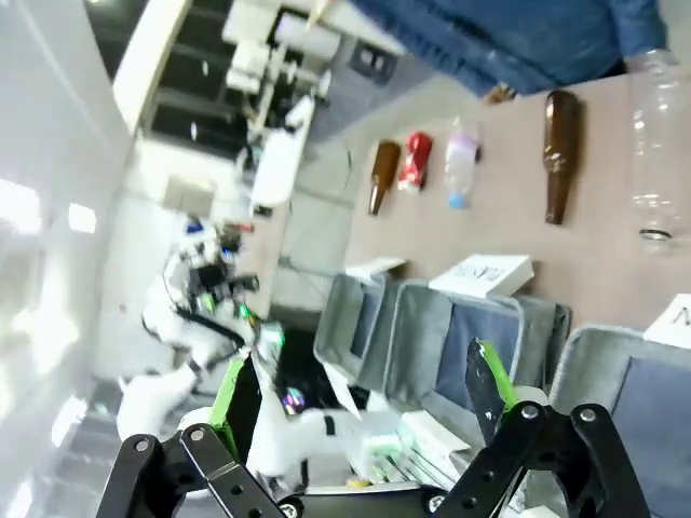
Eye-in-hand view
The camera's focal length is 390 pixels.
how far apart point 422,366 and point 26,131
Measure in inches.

~106.6 inches

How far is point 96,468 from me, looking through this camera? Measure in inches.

~111.0 inches

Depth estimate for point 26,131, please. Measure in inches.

~72.2 inches

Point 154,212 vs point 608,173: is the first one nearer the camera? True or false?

false

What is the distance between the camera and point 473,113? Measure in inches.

~28.2 inches

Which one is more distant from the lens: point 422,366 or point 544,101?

point 422,366

